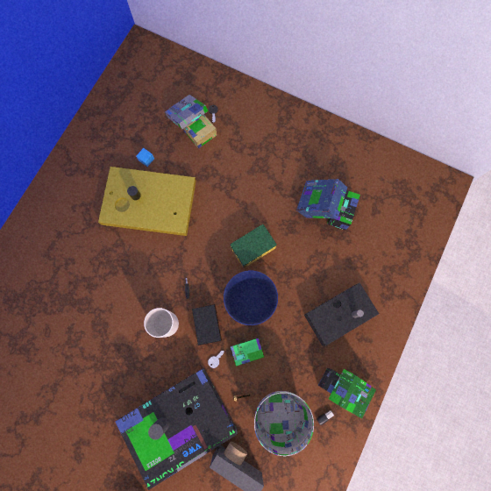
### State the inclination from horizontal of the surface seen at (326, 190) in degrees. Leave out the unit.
45

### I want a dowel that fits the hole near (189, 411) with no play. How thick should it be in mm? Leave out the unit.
15

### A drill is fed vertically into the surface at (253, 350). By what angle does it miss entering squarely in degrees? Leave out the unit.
0

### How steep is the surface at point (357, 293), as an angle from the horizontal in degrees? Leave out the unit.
0

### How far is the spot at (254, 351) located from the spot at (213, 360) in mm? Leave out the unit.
94

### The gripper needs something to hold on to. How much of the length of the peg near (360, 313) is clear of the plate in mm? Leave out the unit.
43

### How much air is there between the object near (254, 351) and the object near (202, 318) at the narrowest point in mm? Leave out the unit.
23

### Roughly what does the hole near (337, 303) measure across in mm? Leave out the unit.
18

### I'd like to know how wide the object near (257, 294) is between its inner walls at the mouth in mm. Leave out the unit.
110

